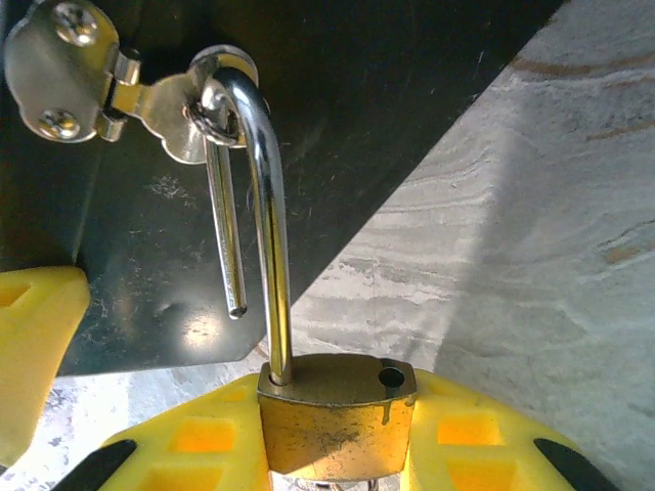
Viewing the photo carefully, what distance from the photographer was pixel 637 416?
0.064m

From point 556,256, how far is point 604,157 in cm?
2.0

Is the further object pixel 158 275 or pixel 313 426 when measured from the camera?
pixel 158 275

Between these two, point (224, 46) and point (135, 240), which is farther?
point (135, 240)

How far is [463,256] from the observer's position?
0.092 metres

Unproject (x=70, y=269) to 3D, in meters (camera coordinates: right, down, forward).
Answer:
(-0.057, 0.005, 0.088)

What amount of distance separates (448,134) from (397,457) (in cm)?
7.3

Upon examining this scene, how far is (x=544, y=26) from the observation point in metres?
0.081

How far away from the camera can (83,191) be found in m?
0.074

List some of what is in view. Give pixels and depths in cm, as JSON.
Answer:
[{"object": "shackle", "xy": [268, 205], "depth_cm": 5.8}, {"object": "padlock", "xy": [336, 414], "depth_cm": 7.0}]

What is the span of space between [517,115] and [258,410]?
0.080 m

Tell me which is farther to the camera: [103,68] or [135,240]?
[135,240]

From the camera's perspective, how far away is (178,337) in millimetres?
127

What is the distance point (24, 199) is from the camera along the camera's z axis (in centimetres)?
7.1

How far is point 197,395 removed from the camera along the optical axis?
20.5 centimetres

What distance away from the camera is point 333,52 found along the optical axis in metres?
0.071

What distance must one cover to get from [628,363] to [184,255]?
93 mm

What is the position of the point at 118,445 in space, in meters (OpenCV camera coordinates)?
(-0.033, 0.032, 0.063)
